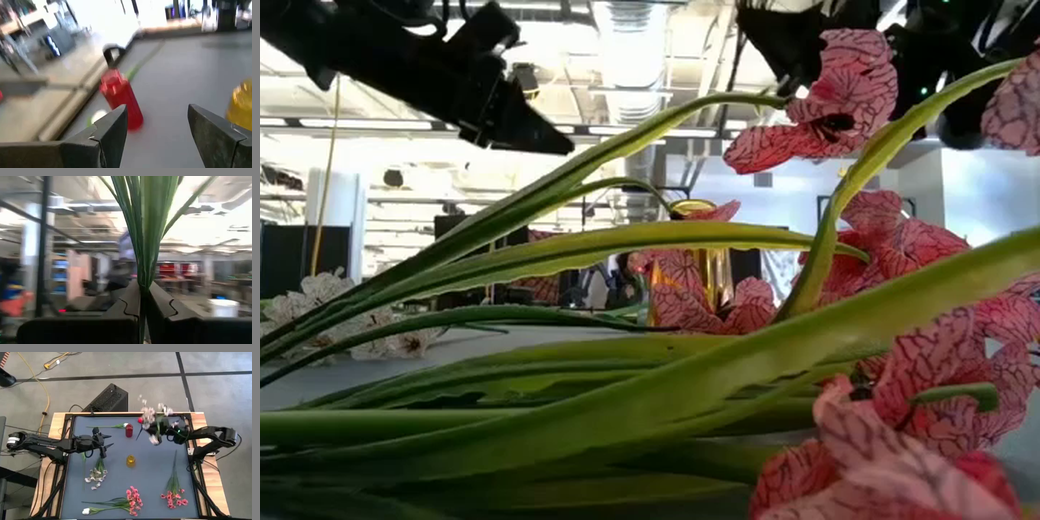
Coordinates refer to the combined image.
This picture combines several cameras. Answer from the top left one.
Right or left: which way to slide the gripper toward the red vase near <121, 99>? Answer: left
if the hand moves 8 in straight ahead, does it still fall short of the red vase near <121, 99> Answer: no
